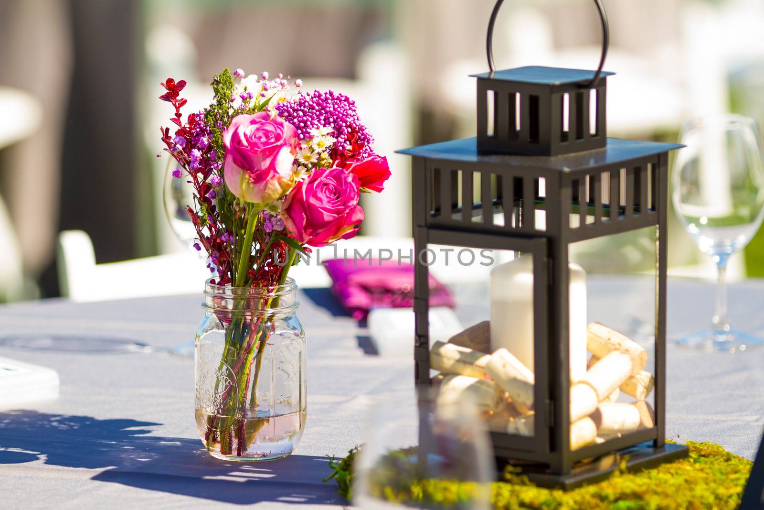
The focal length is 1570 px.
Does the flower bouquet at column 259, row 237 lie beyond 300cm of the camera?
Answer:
No.
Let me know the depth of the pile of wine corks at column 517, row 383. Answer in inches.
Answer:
Roughly 40.0in.
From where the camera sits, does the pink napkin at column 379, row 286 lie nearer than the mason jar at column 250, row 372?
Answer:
No.
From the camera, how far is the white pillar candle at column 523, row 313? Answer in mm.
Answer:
Roughly 1018mm.
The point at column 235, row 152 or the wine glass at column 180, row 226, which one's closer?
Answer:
The point at column 235, row 152.
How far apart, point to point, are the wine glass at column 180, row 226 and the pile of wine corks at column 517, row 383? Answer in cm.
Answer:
Roughly 59.5cm.
